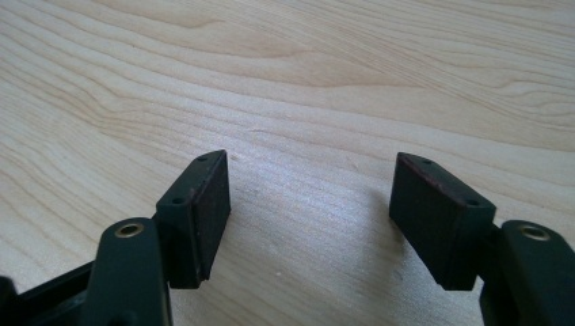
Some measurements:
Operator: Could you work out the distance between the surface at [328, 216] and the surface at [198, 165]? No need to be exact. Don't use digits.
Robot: Five centimetres
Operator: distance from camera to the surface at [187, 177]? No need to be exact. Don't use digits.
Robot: Eight centimetres
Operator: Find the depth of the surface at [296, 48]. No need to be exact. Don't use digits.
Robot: Fifteen centimetres
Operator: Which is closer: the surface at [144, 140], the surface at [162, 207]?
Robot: The surface at [162, 207]
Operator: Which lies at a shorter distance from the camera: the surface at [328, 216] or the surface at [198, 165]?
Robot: The surface at [198, 165]
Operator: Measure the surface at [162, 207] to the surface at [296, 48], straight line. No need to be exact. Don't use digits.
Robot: Eleven centimetres
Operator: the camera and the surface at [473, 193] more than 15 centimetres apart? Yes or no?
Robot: No
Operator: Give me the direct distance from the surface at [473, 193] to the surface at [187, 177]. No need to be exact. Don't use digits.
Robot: Seven centimetres
